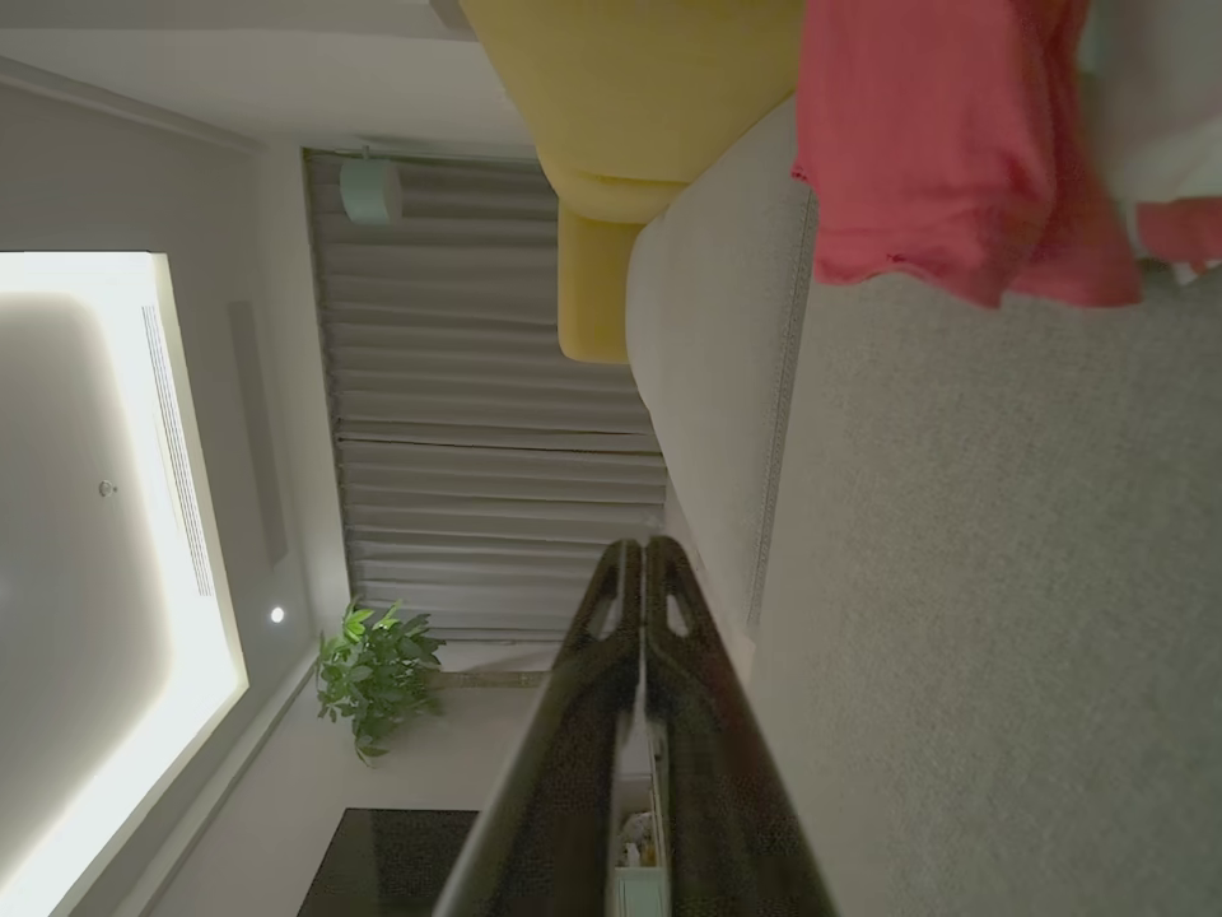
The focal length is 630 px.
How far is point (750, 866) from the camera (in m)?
0.054
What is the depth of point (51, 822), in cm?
226.6
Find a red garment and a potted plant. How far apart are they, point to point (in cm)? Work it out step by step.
Red garment: at (943, 167), depth ≈ 13.1 cm
Potted plant: at (377, 657), depth ≈ 337.8 cm
Difference in the image plane ≈ 170.4 cm
Depth difference = 337.8 − 13.1 = 324.7 cm
Straight-line distance = √(difference in the image plane² + depth difference²) = √(170.4² + 324.7²) = 366.7 cm
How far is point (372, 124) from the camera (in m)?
2.537
